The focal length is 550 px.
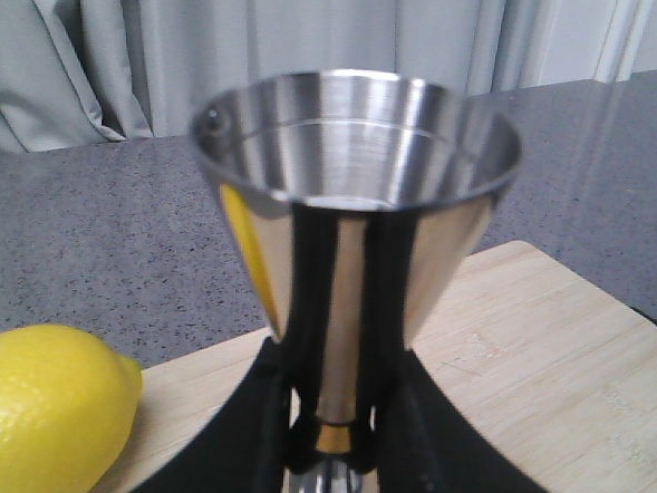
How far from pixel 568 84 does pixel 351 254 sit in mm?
833

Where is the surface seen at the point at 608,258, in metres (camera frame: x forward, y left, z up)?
(0.408, -0.208, -0.009)

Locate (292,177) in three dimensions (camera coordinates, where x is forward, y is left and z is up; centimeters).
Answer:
(10.4, 0.7, 1.3)

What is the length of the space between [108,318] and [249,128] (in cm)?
26.5

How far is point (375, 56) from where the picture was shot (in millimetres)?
624

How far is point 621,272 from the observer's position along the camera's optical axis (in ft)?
1.287

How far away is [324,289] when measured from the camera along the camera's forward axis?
7.2cm

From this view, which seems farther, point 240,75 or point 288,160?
point 240,75

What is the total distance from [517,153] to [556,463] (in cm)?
20.6

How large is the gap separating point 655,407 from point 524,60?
1.976 feet

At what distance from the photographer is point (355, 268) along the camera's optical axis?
68 mm

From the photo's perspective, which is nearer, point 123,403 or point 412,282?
point 412,282

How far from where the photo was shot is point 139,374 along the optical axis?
0.224 meters

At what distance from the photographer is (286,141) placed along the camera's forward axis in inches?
3.97

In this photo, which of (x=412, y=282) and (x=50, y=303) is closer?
(x=412, y=282)

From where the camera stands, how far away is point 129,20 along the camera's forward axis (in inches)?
19.17

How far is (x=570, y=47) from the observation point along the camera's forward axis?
2.498 ft

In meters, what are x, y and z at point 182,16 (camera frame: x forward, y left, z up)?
(0.505, 0.135, 0.213)

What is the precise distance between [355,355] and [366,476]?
1.7cm

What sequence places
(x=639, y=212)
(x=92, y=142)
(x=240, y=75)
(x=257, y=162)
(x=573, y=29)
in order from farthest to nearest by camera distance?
(x=573, y=29), (x=240, y=75), (x=92, y=142), (x=639, y=212), (x=257, y=162)

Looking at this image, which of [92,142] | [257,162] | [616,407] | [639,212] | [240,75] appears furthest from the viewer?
[240,75]

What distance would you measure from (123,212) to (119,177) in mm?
60

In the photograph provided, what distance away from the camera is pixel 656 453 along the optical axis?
24.5 cm
